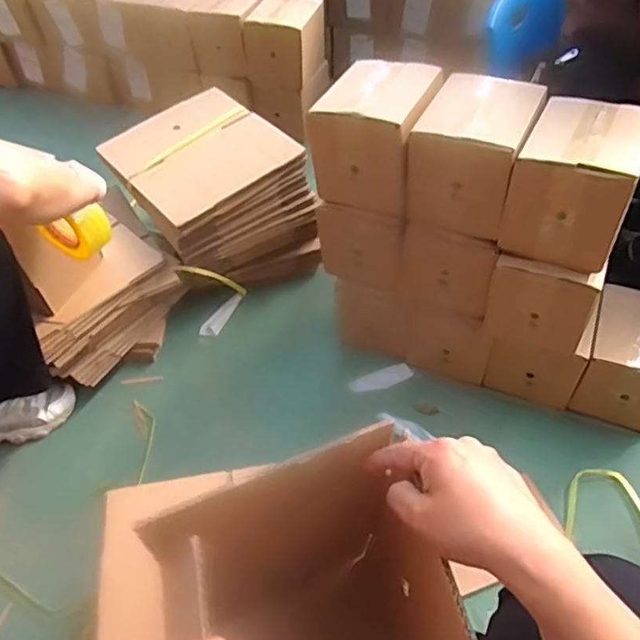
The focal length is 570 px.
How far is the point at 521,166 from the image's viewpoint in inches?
31.98

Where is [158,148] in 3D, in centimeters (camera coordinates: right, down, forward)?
(-34.5, -36.6, 124.2)

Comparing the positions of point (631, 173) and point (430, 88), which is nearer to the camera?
point (631, 173)

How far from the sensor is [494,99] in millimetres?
894

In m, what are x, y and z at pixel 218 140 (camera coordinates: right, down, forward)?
(-0.220, -0.389, 1.255)

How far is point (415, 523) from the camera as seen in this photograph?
361 millimetres

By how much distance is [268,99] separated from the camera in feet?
5.468

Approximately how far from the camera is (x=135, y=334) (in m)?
1.162

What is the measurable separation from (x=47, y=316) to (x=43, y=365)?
8.8 cm

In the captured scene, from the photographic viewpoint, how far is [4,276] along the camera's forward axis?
874mm

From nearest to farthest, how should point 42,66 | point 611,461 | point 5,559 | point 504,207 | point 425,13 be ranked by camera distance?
point 504,207
point 5,559
point 611,461
point 425,13
point 42,66

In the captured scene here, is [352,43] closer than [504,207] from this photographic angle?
No

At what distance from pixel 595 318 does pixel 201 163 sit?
0.845 metres

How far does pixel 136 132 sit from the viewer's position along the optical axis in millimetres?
1288

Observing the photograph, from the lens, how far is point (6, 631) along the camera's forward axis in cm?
87.1

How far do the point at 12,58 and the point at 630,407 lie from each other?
2.149 meters

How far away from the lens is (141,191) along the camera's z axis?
1194 millimetres

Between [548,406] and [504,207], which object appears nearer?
[504,207]

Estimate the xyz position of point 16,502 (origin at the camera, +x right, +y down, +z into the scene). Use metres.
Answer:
(-0.546, 0.328, 1.023)

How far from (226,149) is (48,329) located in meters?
0.523

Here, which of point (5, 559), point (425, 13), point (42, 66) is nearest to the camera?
point (5, 559)

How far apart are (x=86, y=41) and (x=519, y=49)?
4.427 ft

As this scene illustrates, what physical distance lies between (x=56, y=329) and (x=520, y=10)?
42.07 inches
